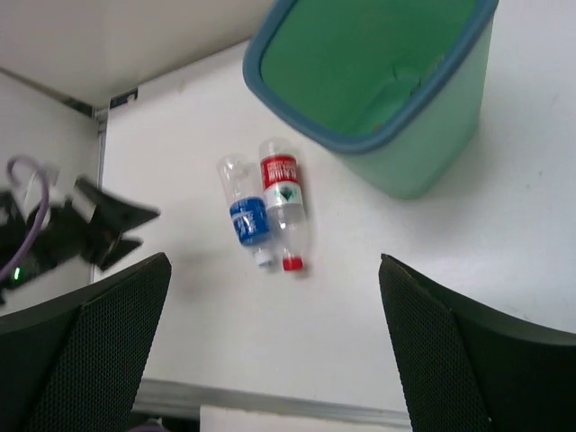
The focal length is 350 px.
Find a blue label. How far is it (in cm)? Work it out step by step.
Position in the image: (247, 211)
Opposite edges: (244, 199), (256, 243)
Span in pixels = sqrt((256 - 244)^2 + (243 - 199)^2) = 46 px
Real span: about 7.9 cm
Depth = focal length * real span / span in pixels = 350 * 7.9 / 46 = 60.1 cm
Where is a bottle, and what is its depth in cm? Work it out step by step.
Position in the image: (238, 175)
Opposite edges: (230, 216), (264, 206)
Span in pixels = sqrt((264 - 230)^2 + (216 - 206)^2) = 35 px
Real span: about 6.2 cm
Depth = focal length * real span / span in pixels = 350 * 6.2 / 35 = 62.0 cm
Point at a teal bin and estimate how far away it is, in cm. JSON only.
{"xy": [376, 78], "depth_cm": 55.2}
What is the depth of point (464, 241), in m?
0.488
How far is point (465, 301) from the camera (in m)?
0.094
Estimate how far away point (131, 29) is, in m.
0.723
